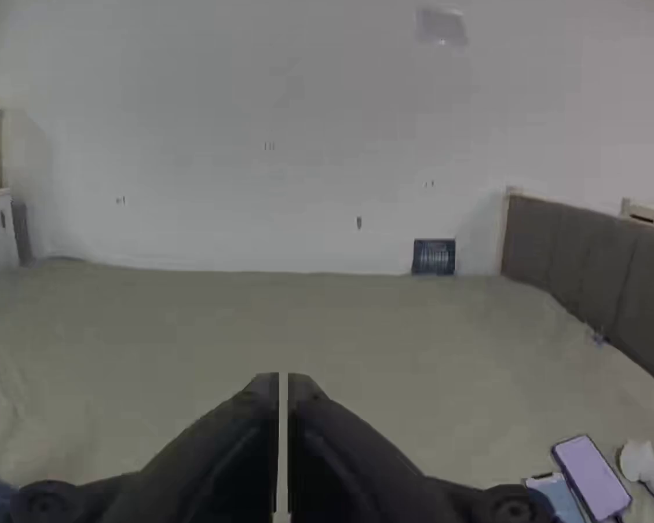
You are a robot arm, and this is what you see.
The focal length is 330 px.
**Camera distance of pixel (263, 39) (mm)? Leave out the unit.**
1029

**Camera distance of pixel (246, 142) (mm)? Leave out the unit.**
1135

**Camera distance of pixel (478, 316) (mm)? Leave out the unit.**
828

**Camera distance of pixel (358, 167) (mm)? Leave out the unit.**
1179

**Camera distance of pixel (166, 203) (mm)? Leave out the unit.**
1179

